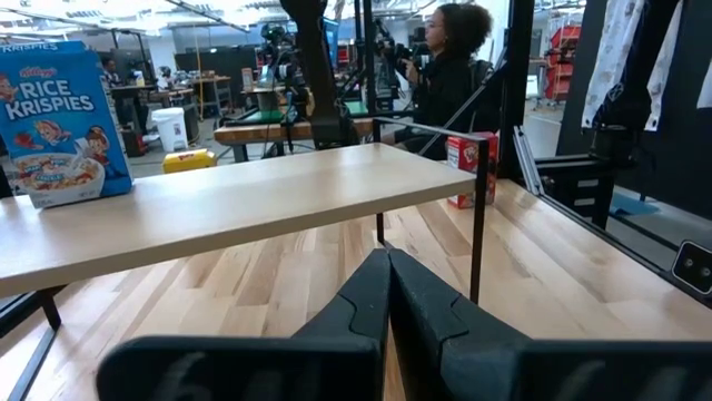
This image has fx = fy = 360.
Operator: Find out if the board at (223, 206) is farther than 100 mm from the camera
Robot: yes
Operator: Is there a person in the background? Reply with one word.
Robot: Yes
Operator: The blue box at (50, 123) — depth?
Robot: 293 mm
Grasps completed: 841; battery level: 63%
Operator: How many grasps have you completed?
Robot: 841 grasps
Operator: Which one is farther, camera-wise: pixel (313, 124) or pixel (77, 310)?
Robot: pixel (313, 124)
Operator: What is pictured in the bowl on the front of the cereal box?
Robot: Cereal with red fruit
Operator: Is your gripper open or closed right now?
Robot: My gripper is closed.
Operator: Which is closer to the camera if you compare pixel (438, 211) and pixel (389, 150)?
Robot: pixel (389, 150)
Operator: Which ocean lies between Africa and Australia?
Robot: The Indian Ocean lies between Africa and Australia.
